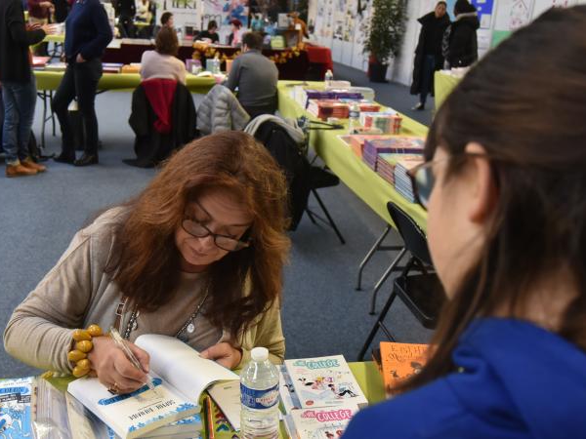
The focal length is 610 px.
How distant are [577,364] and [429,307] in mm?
1962

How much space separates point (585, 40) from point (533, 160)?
0.10 metres

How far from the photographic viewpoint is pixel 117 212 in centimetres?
144

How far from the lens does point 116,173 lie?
5.01m

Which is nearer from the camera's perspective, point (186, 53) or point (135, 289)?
point (135, 289)

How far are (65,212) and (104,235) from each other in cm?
289

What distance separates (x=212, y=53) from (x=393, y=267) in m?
4.37

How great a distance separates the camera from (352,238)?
4.07 meters

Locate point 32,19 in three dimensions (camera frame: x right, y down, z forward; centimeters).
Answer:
(-212, -164, 496)

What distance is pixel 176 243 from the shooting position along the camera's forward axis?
4.55ft

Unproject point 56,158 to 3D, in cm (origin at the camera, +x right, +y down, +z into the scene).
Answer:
(-200, -51, 514)

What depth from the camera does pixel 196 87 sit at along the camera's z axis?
559 cm

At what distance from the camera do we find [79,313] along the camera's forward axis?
4.67ft

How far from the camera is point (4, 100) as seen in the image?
14.8 feet

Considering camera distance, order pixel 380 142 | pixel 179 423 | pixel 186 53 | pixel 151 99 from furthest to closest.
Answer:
pixel 186 53 > pixel 151 99 > pixel 380 142 > pixel 179 423

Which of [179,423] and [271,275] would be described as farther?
[271,275]

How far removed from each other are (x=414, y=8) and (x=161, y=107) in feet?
21.6

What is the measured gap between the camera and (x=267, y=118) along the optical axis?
3483mm

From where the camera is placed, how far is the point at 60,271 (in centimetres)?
137

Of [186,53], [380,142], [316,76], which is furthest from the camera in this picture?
[316,76]

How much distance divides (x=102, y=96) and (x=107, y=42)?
11.7ft

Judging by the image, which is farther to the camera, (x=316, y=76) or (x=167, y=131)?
(x=316, y=76)

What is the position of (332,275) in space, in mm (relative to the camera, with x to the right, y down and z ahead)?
(227, 322, 3511)
